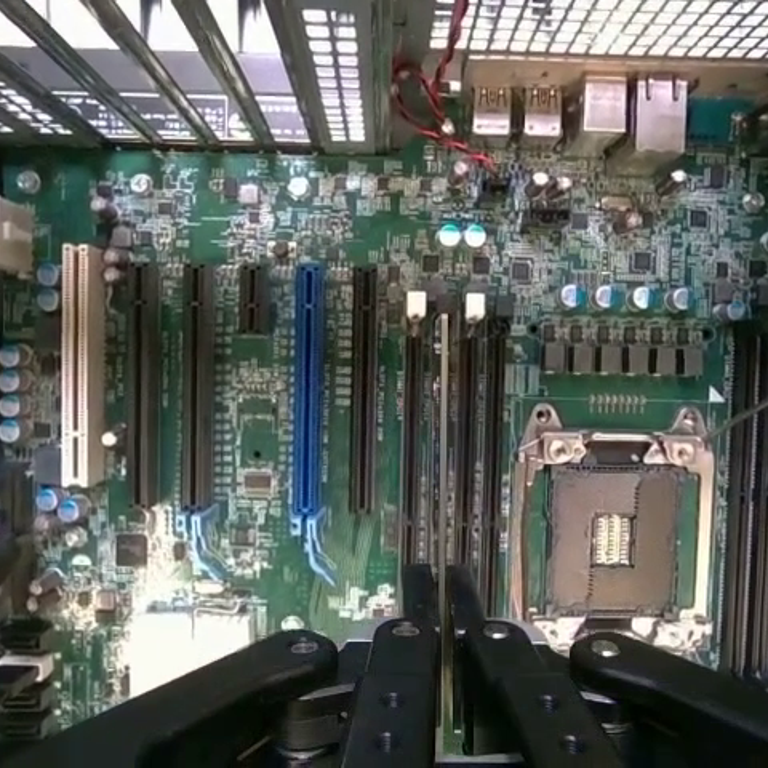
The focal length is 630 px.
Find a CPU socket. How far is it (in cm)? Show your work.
Pixel: (615, 536)
Edge pixels: (511, 510), (713, 514)
Apparent span = sqrt((713 - 511)^2 + (514 - 510)^2) = 202 px
Actual span ≈ 7.7 cm
Distance from the camera = focal length * actual span / apparent span = 630 * 7.7 / 202 = 24.0 cm
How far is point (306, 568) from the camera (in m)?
0.239
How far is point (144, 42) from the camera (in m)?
0.156
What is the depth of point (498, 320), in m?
0.221
